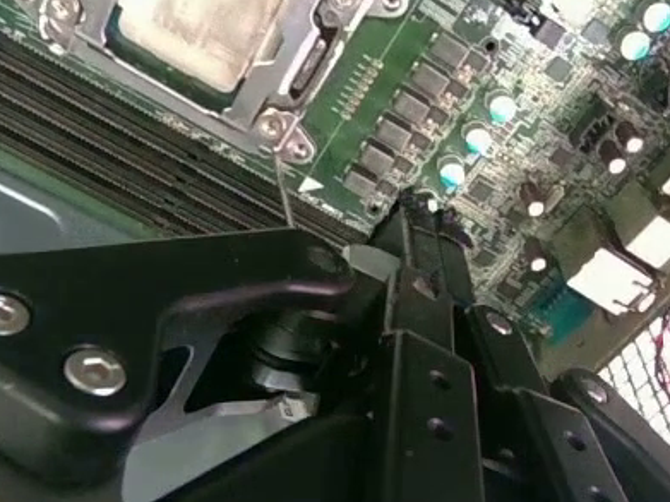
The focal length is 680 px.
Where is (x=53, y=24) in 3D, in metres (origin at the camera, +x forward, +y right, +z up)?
(0.211, -0.084, 0.068)

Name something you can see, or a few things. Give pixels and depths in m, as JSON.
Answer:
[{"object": "cpu cover", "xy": [331, 31], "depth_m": 0.203}, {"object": "thin locking lever rod", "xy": [281, 185], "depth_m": 0.231}]

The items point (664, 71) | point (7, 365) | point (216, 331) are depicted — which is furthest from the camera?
point (664, 71)

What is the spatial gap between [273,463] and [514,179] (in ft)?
0.559

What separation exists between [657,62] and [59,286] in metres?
0.185

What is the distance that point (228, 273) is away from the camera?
9.7 centimetres

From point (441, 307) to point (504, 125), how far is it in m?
0.114

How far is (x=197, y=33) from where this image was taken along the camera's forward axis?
0.665 feet

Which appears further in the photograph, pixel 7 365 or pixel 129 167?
pixel 129 167

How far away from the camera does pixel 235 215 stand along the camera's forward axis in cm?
24.1

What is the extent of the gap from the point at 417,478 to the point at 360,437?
1.5 cm

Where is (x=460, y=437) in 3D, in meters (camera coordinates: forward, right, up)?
(0.081, 0.015, -0.023)

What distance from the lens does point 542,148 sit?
21.8cm

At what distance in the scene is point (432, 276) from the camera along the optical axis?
0.128 m

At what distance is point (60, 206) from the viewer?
0.244 meters

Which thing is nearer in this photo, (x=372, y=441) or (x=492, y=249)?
(x=372, y=441)

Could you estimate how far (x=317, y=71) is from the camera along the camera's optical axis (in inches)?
8.16

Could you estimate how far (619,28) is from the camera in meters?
0.196
